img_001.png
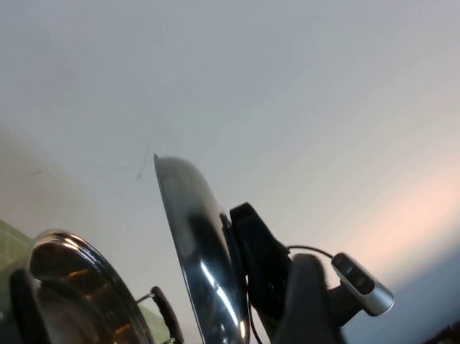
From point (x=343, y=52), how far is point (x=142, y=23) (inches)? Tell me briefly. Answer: Straight-line distance, point (x=343, y=52) to point (x=142, y=23): 11.3 inches.
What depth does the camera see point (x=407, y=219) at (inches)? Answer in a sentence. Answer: From the viewpoint of this photo, point (x=407, y=219) is 39.7 inches away.
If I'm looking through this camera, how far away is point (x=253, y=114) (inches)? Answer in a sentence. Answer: The range from the camera to point (x=253, y=114) is 26.1 inches.
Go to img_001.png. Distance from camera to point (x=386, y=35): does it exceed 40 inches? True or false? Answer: False
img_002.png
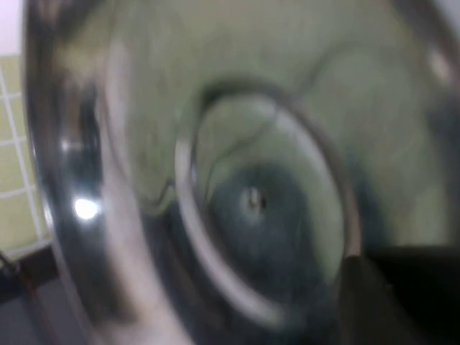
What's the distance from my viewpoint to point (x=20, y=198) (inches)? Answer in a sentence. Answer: The distance between the lens and point (x=20, y=198) is 12.4 inches.
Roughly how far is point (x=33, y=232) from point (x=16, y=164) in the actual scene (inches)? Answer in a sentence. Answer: Taking depth into account, point (x=33, y=232) and point (x=16, y=164) are 2.4 inches apart.
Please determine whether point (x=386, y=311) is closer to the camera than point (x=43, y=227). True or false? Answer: True
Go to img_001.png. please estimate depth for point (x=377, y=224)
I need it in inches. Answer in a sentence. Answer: The camera is separated from point (x=377, y=224) by 38.8 inches.
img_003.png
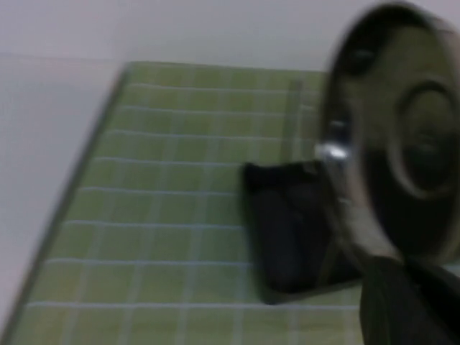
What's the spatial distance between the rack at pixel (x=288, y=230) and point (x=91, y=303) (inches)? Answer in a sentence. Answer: In the real scene, the rack at pixel (x=288, y=230) and point (x=91, y=303) are separated by 8.3 inches, point to point.
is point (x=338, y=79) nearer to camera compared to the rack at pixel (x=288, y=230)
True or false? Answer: True
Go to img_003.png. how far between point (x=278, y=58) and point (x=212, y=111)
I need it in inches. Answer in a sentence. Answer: The straight-line distance between point (x=278, y=58) and point (x=212, y=111) is 5.0 inches.
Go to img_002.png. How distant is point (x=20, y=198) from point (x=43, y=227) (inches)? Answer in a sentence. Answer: The vector from point (x=43, y=227) to point (x=20, y=198) has a length of 1.2 inches.
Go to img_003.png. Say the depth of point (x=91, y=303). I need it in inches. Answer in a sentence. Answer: The distance between the camera and point (x=91, y=303) comes out to 16.1 inches.
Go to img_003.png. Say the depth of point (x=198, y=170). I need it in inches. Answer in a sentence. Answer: The distance from the camera to point (x=198, y=170) is 20.3 inches.
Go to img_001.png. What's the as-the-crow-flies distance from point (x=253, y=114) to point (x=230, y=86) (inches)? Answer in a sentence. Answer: From point (x=253, y=114) to point (x=230, y=86) it is 2.6 inches.
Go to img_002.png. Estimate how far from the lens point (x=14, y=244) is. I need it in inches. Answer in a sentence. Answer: Point (x=14, y=244) is at a depth of 11.6 inches.
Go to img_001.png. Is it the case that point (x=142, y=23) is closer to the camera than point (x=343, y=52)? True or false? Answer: True
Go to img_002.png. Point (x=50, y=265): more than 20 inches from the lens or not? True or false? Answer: False
